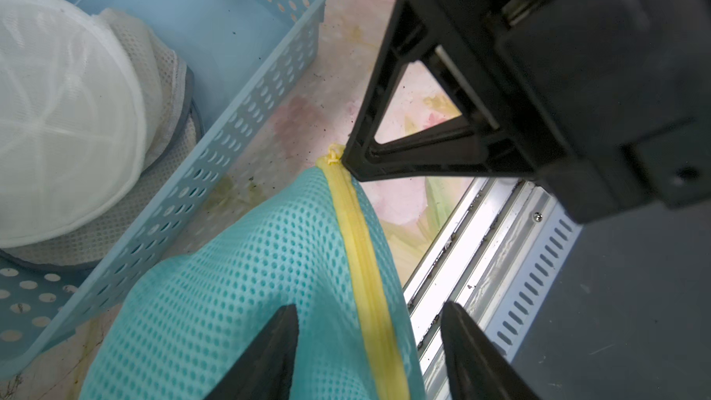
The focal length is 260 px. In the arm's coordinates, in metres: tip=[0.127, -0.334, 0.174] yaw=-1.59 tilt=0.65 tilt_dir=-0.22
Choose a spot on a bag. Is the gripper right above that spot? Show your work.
Bag: pixel (244, 286)
Where the gripper would land: (370, 319)
Offset right in the picture ≈ -0.045 m
Offset up in the picture ≈ 0.011 m
Picture right, in the arm's axes = (cos(yaw), sin(yaw)) = (cos(-1.59), sin(-1.59)) = (-0.019, -1.000)
Picture up, in the arm's axes = (-sin(yaw), cos(yaw)) = (1.000, -0.019)
Move = offset right × picture right + offset up × picture up = -0.045 × (-0.019, -1.000) + 0.011 × (1.000, -0.019) = (0.012, 0.045) m
Goal = tip + move = (0.127, -0.334) + (0.012, 0.045) = (0.139, -0.289) m
Length of the move = √(0.012² + 0.045²) = 0.047 m
Lined up (within 0.02 m)? 0.047 ≥ 0.02, so no
